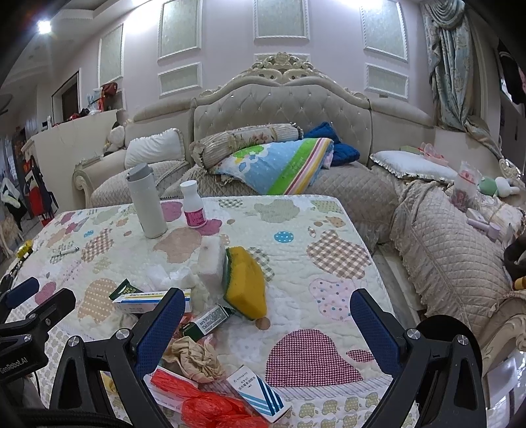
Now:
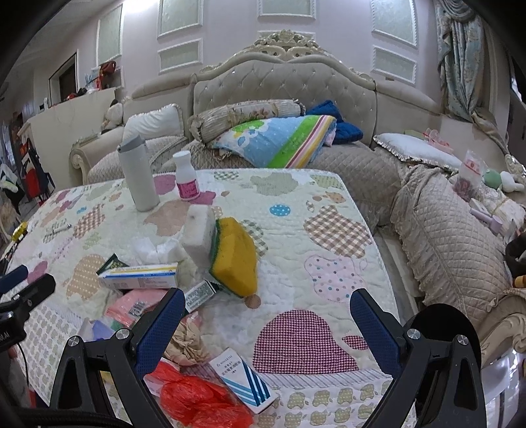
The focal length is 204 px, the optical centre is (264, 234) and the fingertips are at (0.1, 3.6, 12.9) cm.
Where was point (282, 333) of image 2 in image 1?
[291, 350]
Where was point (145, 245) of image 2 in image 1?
[158, 273]
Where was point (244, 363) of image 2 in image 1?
[258, 378]
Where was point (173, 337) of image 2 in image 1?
[192, 357]
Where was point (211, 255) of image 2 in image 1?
[223, 282]
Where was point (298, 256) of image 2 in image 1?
[303, 280]
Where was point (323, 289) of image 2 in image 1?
[327, 310]
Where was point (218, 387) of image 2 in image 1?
[236, 401]
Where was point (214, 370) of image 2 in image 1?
[231, 385]
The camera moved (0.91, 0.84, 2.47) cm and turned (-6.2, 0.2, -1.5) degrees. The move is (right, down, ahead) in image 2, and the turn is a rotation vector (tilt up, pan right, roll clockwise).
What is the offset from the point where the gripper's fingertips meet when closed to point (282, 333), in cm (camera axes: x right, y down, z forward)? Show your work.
Match in image 1: (291, 350)
Lens distortion: too large to triangulate
Depth ≈ 21.8 cm
Right of the camera ≈ 2.1 cm
Down from the camera ≈ 11.6 cm
From the fingertips = (right, down, depth) − fingertips = (2.1, 11.6, 21.8) − (0.1, 3.6, 12.9) = (2.0, 8.0, 8.9) cm
Would the fingertips close on that exact spot? no
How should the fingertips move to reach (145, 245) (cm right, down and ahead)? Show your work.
Match in image 1: (158, 273)
Lens distortion: too large to triangulate
Depth ≈ 27.9 cm
Right of the camera ≈ -18.6 cm
Down from the camera ≈ 1.8 cm
From the fingertips = (right, down, depth) − fingertips = (-18.6, 1.8, 27.9) − (0.1, 3.6, 12.9) = (-18.7, -1.8, 15.0) cm
Would the fingertips close on that exact spot? no
